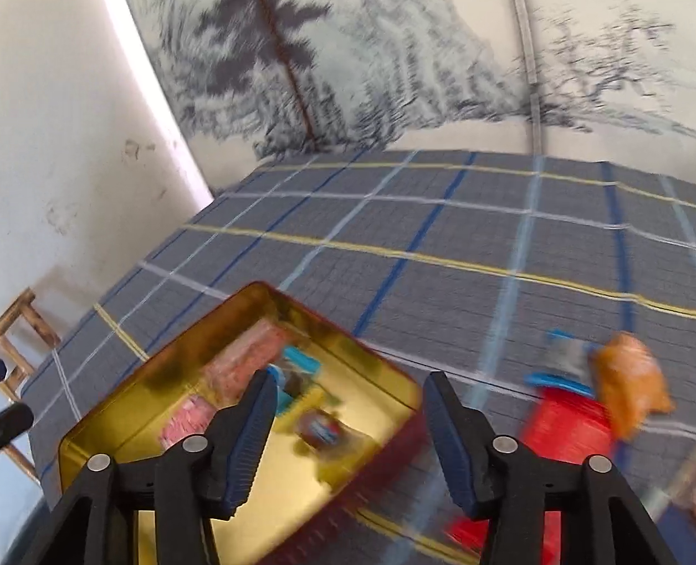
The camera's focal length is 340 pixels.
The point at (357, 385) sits 22.9 centimetres from the camera.
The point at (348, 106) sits 67.1 centimetres from the camera.
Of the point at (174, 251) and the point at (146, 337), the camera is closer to the point at (146, 337).
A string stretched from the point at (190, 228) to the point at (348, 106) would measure 41.5 centimetres.
